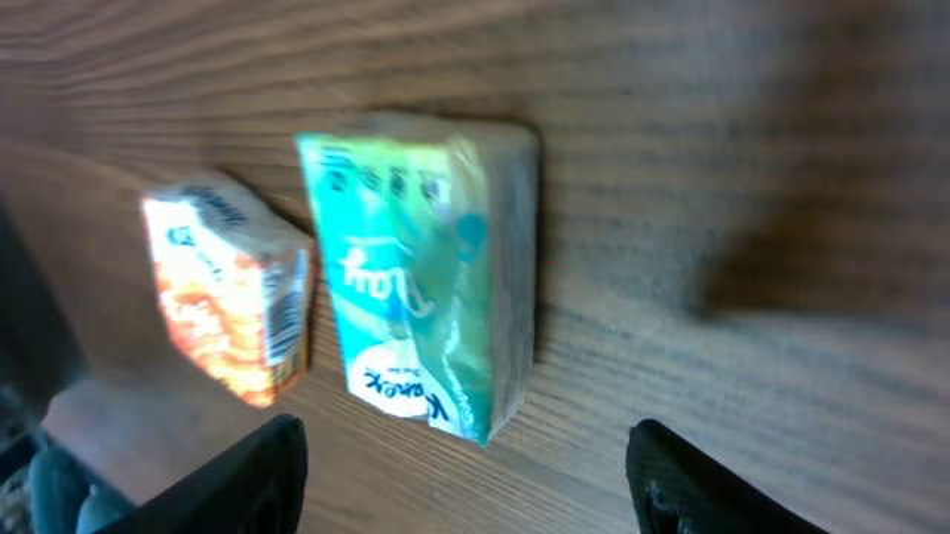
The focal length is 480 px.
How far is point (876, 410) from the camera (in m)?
0.096
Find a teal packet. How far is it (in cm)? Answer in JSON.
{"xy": [420, 180], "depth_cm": 9.3}
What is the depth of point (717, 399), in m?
0.113
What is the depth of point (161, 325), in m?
0.265
